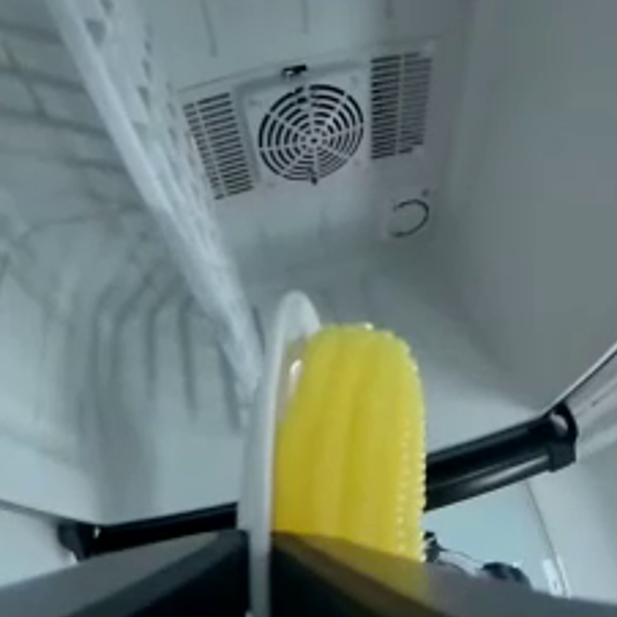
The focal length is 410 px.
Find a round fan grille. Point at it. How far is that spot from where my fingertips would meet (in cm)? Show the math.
Where the fingertips would meet: at (290, 522), depth ≈ 11.0 cm
Round fan grille: at (309, 132), depth ≈ 28.5 cm
Forward = object depth - fingertip depth = 28.5 - 11.0 = 17.5 cm
Right of the fingertips ≈ 2.7 cm
Down from the fingertips ≈ -20.2 cm
Total distance = √(forward² + right² + down²) = √(17.5² + 2.7² + (-20.2)²) = 26.9 cm
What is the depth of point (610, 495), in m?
2.253
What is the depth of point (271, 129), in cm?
28.3
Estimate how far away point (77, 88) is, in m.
0.226
